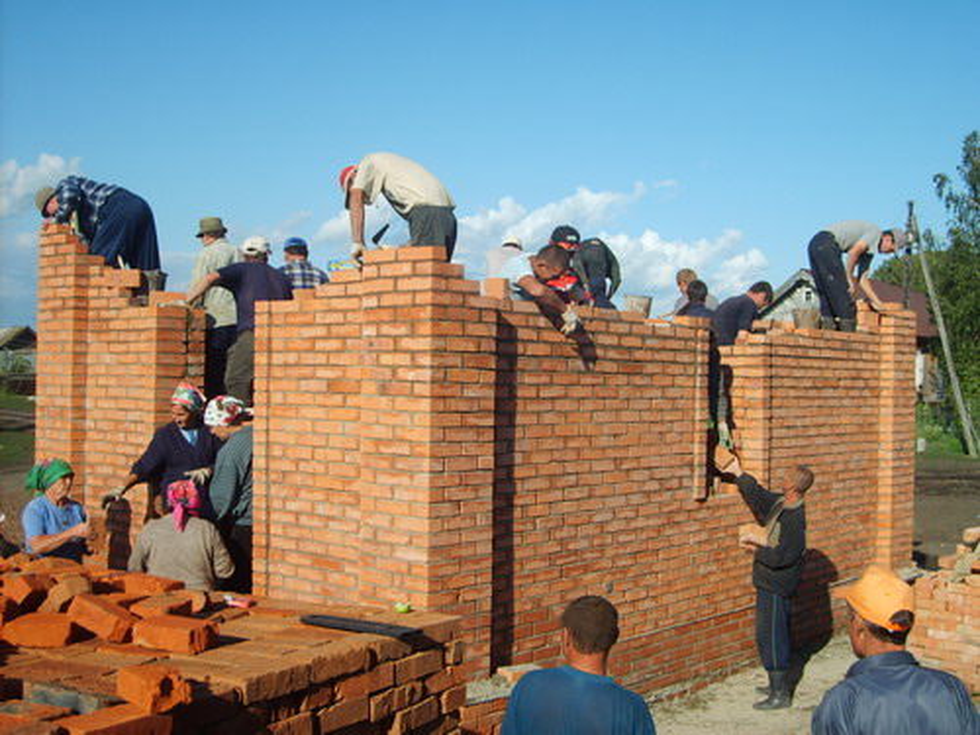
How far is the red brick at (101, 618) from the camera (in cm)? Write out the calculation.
Edge pixels: (71, 600), (130, 634)
True size ~ 29.3 cm
Size in the image = sqrt((130 - 71)**2 + (634 - 600)**2) = 68 px
Focal length ~ 1040 px
Depth = focal length * true size / size in the image = 1040 * 29.3 / 68 = 448.1 cm
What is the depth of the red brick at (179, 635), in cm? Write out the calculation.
Edge pixels: (132, 630), (216, 638)
True size ~ 35.9 cm
Size in the image = sqrt((216 - 132)**2 + (638 - 630)**2) = 84 px
Depth = focal length * true size / size in the image = 1040 * 35.9 / 84 = 444.5 cm
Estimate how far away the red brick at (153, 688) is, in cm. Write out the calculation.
Edge pixels: (116, 688), (191, 688)
True size ~ 25.8 cm
Size in the image = 191 - 116 = 75 px
Depth = focal length * true size / size in the image = 1040 * 25.8 / 75 = 357.8 cm
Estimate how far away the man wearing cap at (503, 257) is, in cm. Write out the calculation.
Edge pixels: (486, 270), (520, 239)
True size ~ 36.3 cm
Size in the image = sqrt((520 - 486)**2 + (270 - 239)**2) = 46 px
Depth = focal length * true size / size in the image = 1040 * 36.3 / 46 = 820.7 cm
